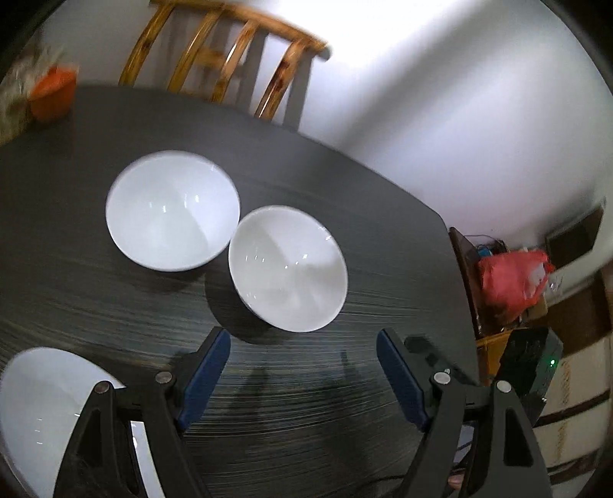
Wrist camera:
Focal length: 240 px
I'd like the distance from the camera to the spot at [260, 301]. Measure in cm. It's about 20.6 cm away.
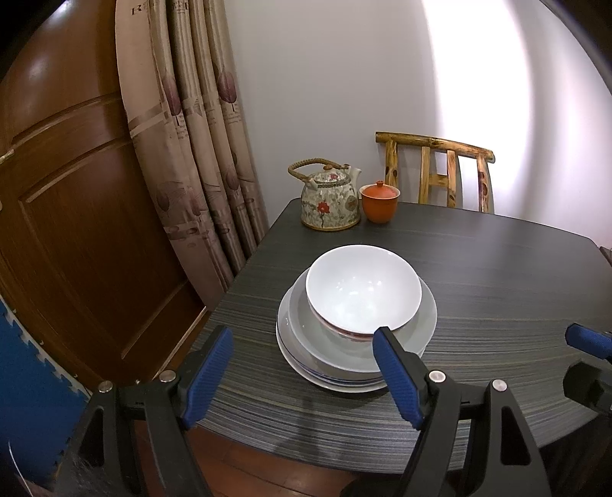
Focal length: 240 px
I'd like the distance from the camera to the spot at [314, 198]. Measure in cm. It's about 46.1 cm away.
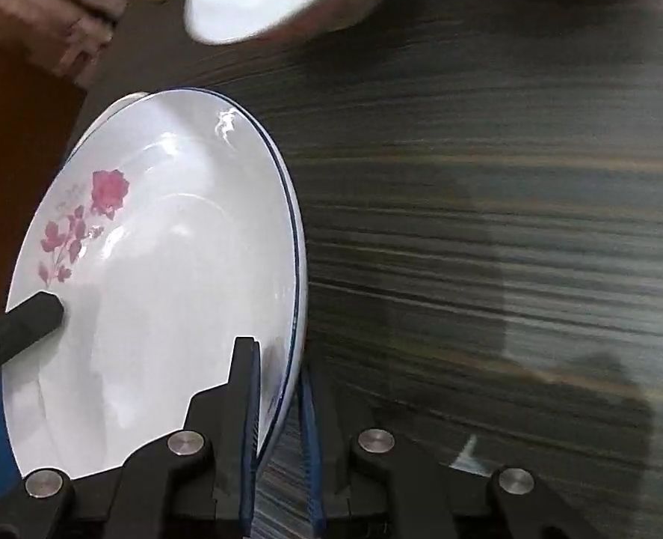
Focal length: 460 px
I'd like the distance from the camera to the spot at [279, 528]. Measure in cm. It's about 17.7 cm away.
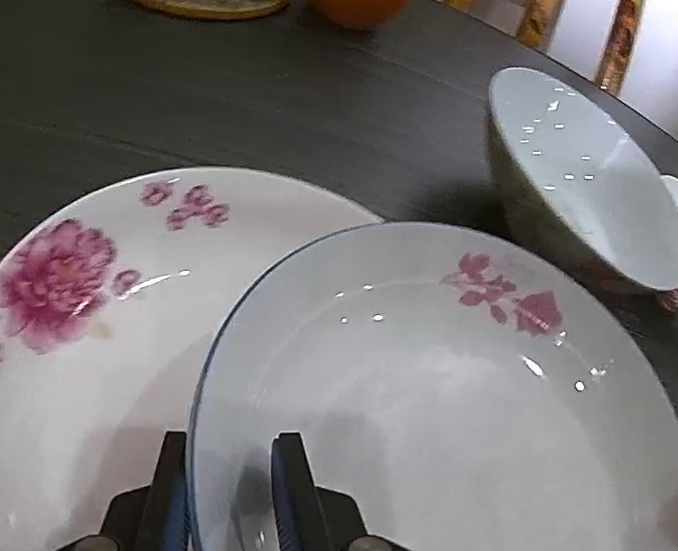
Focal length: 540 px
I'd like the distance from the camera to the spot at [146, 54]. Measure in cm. It's about 26.5 cm away.
